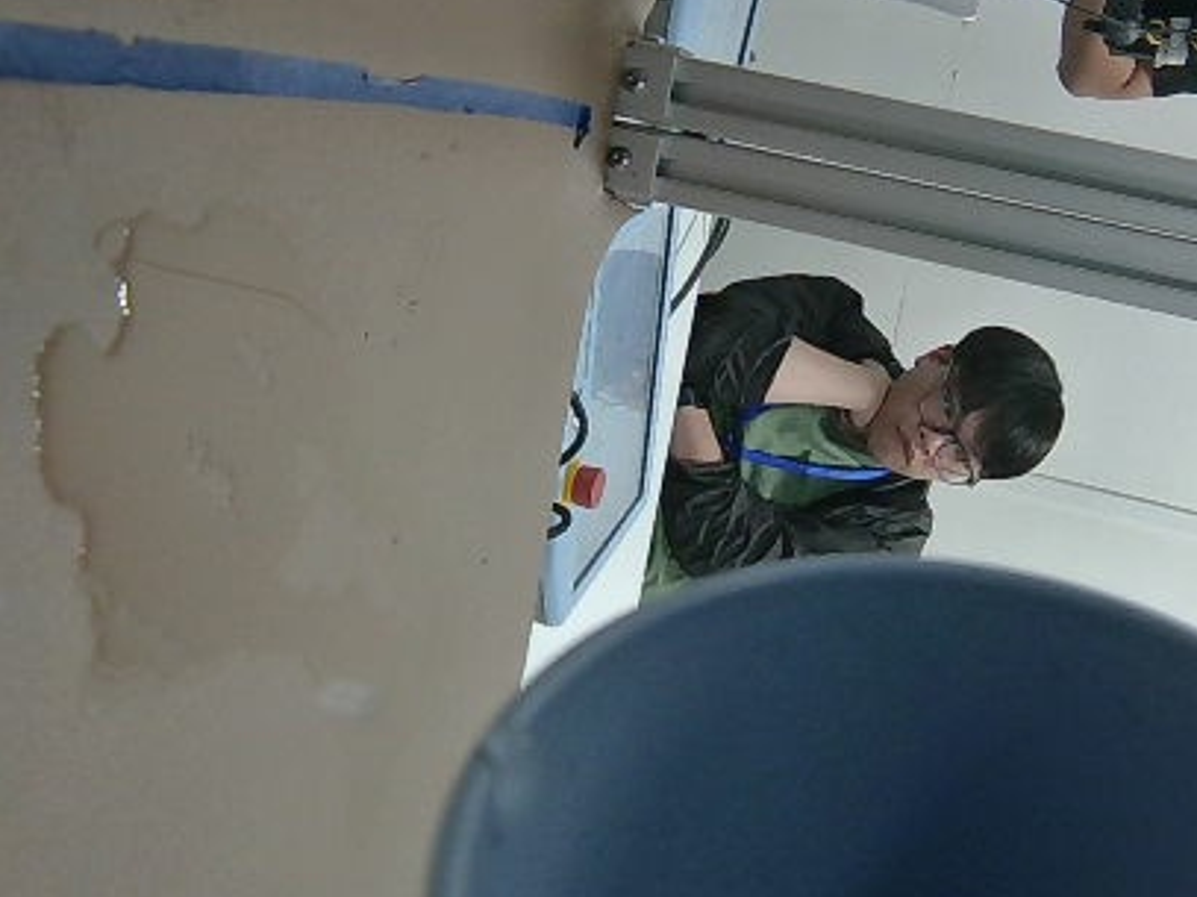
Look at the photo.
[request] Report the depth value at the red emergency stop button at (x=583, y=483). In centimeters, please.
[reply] About 90.8 centimetres.
